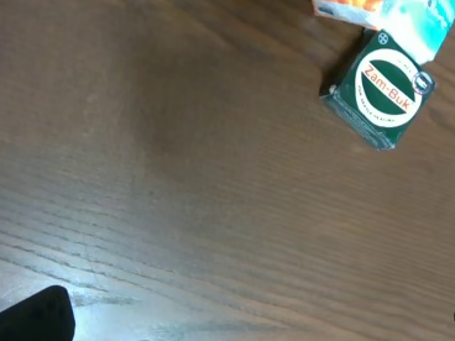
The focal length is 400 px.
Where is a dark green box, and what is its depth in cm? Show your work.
Location: (380, 93)
Edges: (353, 128), (411, 59)
Apparent span = sqrt((411 - 353)^2 + (128 - 59)^2) = 90 px
Real span ≈ 6.5 cm
Distance = focal length * real span / apparent span = 400 * 6.5 / 90 = 28.9 cm
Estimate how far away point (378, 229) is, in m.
0.313
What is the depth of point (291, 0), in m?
0.291
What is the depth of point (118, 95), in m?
0.261
